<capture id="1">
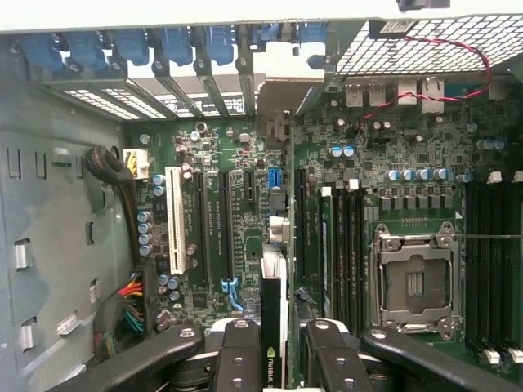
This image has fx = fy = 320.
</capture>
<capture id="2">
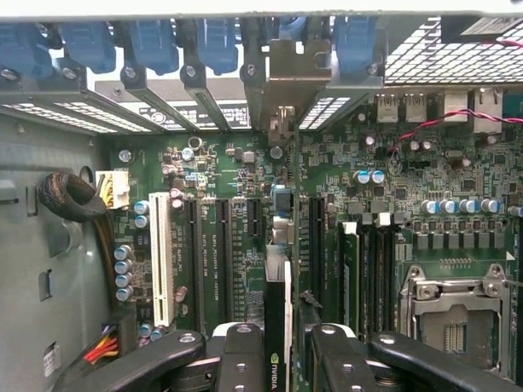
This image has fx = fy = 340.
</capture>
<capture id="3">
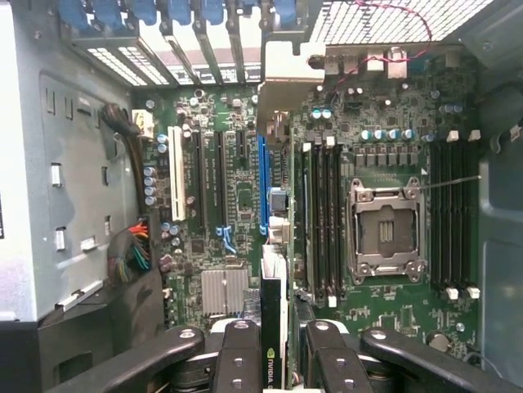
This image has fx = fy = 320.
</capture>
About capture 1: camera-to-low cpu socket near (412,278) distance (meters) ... 0.269
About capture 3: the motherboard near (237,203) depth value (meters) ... 0.309
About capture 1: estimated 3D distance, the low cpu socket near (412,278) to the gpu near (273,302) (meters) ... 0.188
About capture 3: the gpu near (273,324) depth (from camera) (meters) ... 0.127
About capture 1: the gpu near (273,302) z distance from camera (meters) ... 0.128
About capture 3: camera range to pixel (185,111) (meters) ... 0.304
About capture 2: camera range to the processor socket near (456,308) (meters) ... 0.225
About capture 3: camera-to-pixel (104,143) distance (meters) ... 0.249
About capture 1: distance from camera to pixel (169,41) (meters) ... 0.139
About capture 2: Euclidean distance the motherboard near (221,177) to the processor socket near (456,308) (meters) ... 0.183
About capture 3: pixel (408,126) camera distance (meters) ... 0.305
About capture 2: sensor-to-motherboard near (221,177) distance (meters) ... 0.224
